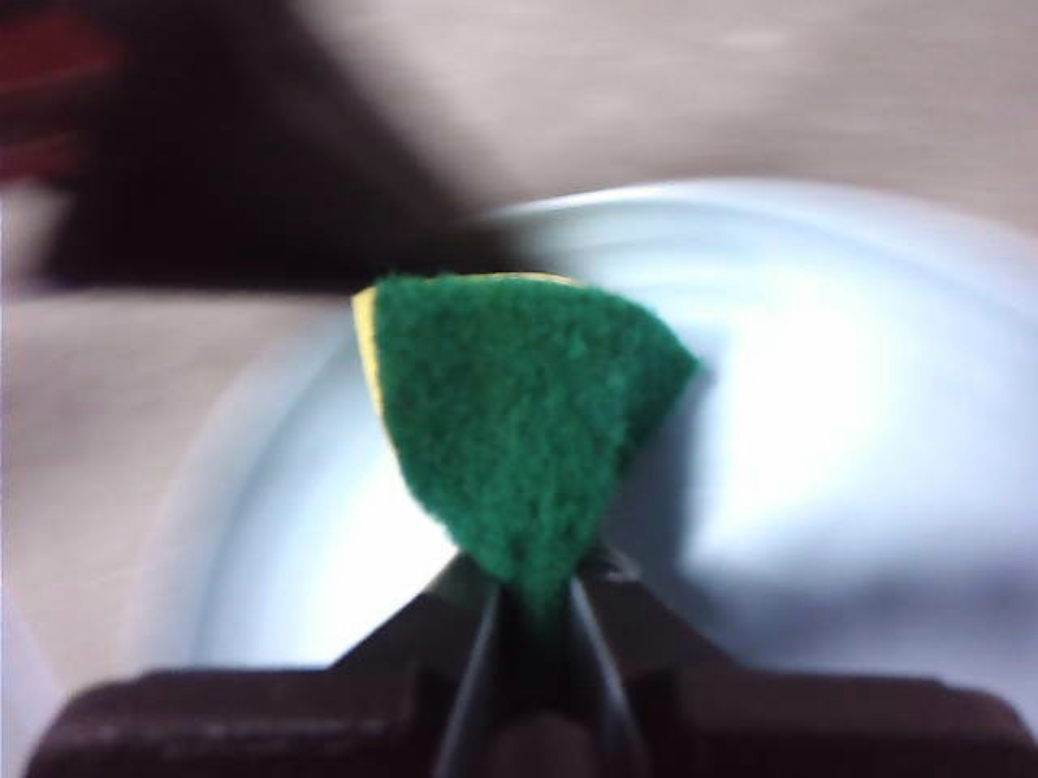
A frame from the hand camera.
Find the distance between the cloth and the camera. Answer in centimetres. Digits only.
11.8
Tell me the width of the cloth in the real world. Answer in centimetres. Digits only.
5.3
